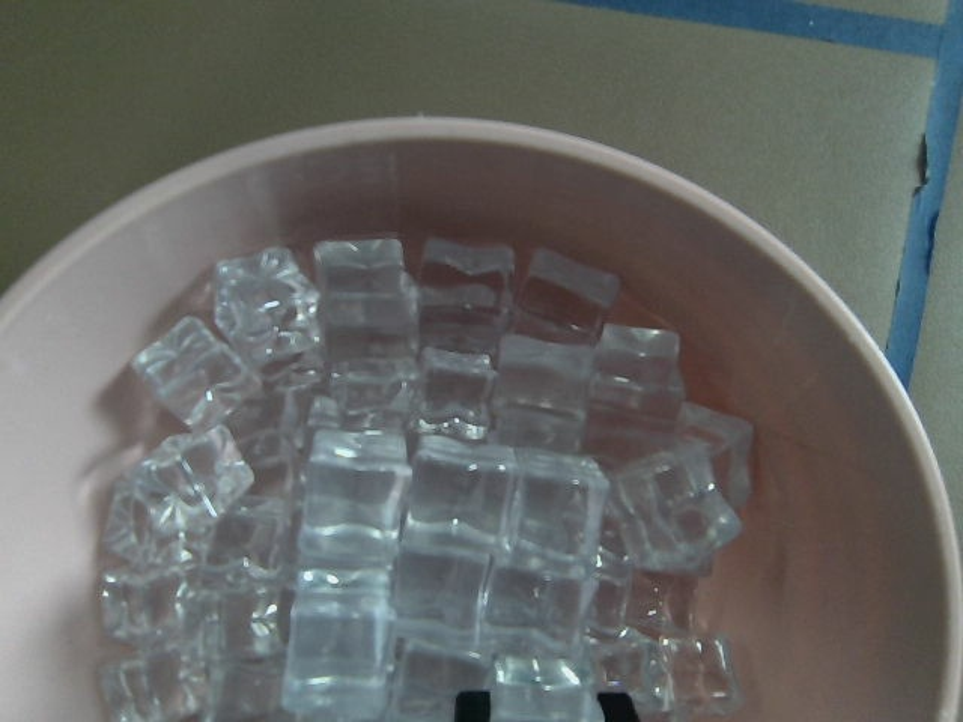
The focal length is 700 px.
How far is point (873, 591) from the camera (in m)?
0.15
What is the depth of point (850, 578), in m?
0.15
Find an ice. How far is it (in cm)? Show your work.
Position in the image: (191, 372)
Opposite edges: (161, 339), (229, 411)
Apparent size = √((229 - 161)² + (411 - 339)²) = 99 px
True size ≈ 2.3 cm
Distance from the camera = focal length · true size / apparent size = 700 · 2.3 / 99 = 16.3 cm
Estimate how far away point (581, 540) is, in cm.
17.0
